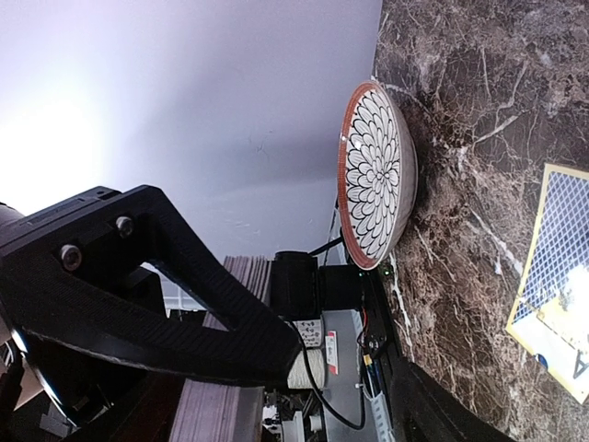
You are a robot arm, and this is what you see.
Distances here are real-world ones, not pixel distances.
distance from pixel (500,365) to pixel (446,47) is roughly 9 inches
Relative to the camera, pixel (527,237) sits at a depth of 6 inches.
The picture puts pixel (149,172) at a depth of 20 inches.
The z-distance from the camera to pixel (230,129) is 19 inches.
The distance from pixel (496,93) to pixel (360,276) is 11 inches.
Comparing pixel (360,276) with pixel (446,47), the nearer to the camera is pixel (446,47).
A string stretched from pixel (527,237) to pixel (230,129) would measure 17 inches.
